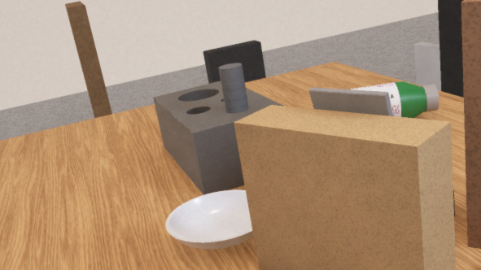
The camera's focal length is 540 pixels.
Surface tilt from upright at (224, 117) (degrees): 90
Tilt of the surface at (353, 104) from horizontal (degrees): 78
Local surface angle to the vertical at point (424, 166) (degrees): 0
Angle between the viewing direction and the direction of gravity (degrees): 72
